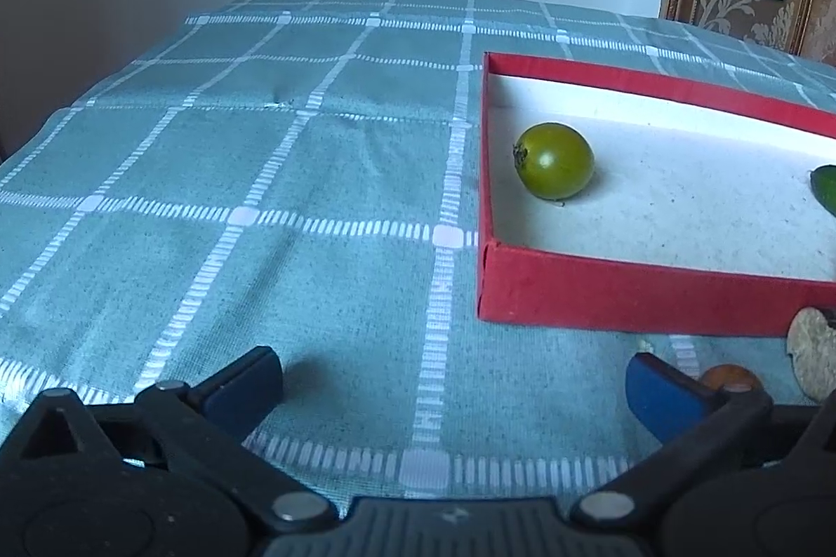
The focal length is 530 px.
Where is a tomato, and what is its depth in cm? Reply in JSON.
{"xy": [553, 159], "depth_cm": 21.9}
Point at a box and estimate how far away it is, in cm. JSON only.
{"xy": [698, 229], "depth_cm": 22.9}
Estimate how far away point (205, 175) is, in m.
0.240
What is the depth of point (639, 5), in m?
0.842
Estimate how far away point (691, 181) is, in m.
0.263
